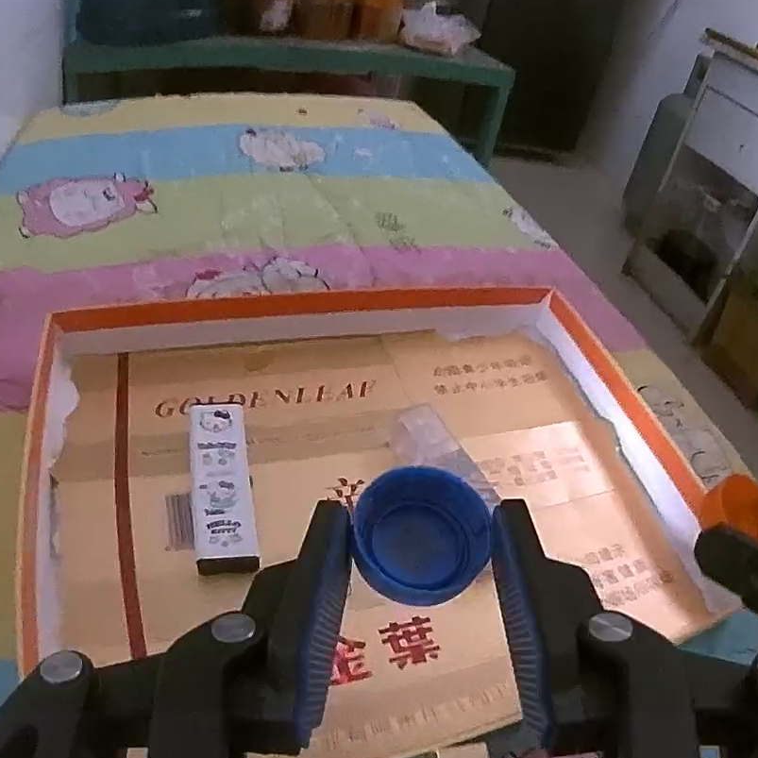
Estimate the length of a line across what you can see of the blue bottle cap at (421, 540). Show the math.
Real size ≈ 3.1 cm
Edge pixels: (421, 465), (421, 607)
Apparent size = 607 − 465 = 142 px
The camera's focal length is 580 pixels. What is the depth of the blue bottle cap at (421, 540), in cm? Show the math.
Depth = focal length × real size ÷ apparent size = 580 × 3.1 ÷ 142 = 12.7 cm
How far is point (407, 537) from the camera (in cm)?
12.1
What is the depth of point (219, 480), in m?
0.221
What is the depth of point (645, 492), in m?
0.290
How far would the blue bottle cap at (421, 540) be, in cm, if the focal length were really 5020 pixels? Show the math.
Depth = focal length × real size ÷ apparent size = 5020 × 3.1 ÷ 142 = 109.6 cm
